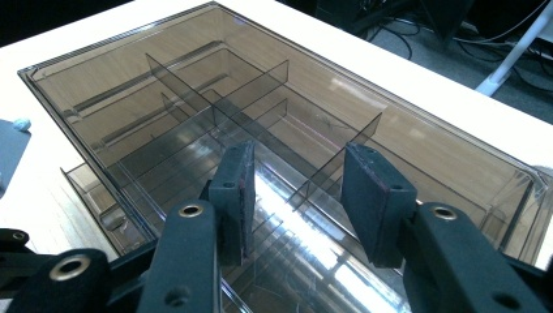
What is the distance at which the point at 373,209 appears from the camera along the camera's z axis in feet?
0.262

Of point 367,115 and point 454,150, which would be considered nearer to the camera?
point 454,150

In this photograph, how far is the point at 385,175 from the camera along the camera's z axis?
0.080 metres

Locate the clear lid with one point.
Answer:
(313, 240)

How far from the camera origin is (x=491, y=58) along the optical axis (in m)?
1.609

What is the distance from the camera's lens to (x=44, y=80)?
6.34 inches

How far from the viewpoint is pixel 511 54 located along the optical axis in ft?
4.367

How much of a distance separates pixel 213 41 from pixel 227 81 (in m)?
0.038

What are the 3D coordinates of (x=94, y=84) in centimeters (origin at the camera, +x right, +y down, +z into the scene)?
(-11.8, -4.7, 18.3)

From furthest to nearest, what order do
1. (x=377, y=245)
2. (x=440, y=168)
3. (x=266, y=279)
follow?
(x=266, y=279)
(x=440, y=168)
(x=377, y=245)

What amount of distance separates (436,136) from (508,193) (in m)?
0.042

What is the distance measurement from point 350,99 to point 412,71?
0.211m

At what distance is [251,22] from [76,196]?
19.1 cm

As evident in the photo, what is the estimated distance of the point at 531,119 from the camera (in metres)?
0.290

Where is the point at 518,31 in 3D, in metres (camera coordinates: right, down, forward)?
(1.313, -0.673, 1.526)

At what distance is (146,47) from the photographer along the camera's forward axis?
195mm

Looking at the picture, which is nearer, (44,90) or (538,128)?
(44,90)

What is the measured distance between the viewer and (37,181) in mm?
231
